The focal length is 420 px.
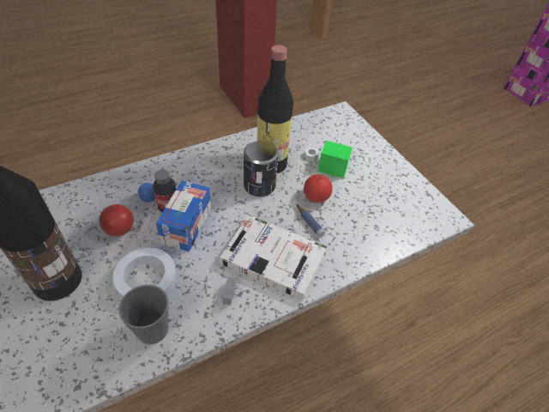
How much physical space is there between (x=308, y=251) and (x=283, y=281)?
8.5cm

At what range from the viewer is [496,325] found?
4.845ft

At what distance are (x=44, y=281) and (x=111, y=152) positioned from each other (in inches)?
52.42

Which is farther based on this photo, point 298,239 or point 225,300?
point 298,239

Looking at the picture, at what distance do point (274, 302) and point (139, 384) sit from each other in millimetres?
266

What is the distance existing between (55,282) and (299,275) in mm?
437

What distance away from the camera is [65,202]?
92.5 centimetres

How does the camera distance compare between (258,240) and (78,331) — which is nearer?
(78,331)

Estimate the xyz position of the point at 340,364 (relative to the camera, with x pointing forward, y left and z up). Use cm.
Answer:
(135.8, -21.3, -50.8)

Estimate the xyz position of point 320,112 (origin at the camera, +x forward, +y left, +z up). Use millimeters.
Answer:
(1193, -129, 265)

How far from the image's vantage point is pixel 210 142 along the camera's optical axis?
1081 mm

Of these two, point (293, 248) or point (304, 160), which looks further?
point (304, 160)

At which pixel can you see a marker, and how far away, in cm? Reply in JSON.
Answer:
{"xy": [311, 221], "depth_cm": 90.4}

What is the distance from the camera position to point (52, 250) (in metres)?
0.69

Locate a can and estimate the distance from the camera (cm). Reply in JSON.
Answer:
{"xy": [260, 168], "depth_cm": 89.6}

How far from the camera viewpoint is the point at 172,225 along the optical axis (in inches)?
32.00

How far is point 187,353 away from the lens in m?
0.72

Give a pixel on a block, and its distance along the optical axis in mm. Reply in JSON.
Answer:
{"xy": [229, 291], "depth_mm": 778}

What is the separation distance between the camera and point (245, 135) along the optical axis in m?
1.11

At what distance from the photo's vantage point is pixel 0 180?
585 millimetres
